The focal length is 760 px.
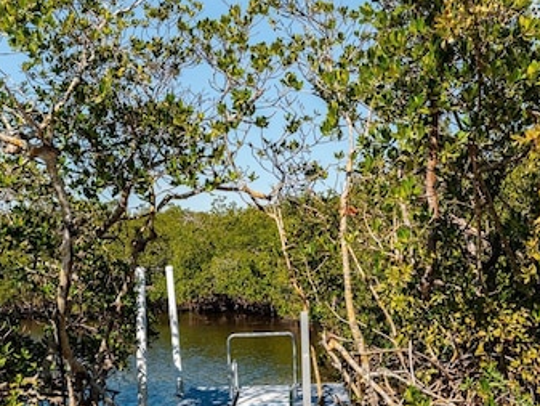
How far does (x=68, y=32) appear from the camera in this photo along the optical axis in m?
6.43

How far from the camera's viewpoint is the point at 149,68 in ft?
24.6

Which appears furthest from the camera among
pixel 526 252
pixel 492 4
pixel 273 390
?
pixel 273 390

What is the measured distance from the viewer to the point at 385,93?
16.9 ft

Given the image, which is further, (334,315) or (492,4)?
(334,315)

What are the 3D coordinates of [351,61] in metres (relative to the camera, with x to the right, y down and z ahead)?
(0.79, -1.35, 7.30)

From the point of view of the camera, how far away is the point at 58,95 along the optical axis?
7037 mm

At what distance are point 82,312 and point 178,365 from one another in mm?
1394

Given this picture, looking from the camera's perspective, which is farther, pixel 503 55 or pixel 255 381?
pixel 255 381

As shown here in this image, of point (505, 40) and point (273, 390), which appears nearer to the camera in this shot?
point (505, 40)

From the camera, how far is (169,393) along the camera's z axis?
1187 cm

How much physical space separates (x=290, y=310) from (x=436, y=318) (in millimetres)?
6419

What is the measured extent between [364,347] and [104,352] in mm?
2765

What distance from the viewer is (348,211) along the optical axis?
21.7 ft

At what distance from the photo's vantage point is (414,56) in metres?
4.88

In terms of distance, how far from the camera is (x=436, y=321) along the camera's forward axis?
233 inches

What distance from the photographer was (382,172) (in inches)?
250

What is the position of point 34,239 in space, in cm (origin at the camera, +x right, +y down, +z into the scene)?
(-224, 36, 731)

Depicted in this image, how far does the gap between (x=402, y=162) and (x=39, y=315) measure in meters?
4.04

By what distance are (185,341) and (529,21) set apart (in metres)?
19.4

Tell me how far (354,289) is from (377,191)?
111 inches

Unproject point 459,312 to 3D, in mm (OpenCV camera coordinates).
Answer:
(1459, 840, 5737)

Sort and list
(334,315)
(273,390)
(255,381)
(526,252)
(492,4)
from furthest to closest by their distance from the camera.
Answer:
1. (255,381)
2. (273,390)
3. (334,315)
4. (526,252)
5. (492,4)
